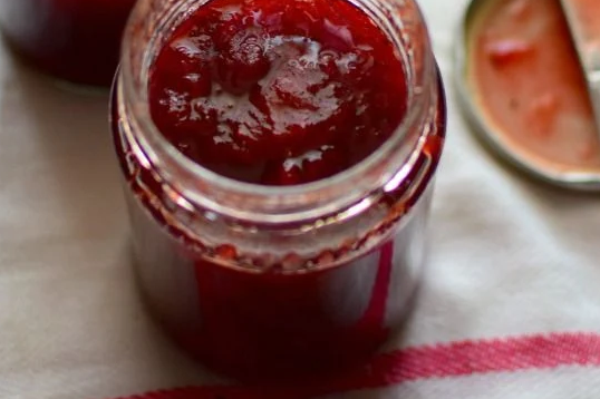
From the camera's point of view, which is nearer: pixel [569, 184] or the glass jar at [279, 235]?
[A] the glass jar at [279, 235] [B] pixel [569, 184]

[A]

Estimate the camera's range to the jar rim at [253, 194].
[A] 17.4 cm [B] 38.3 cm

[B]

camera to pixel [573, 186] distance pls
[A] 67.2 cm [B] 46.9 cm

[B]

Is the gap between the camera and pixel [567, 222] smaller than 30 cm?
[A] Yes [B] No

[B]

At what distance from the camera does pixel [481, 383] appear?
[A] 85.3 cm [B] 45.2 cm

[B]

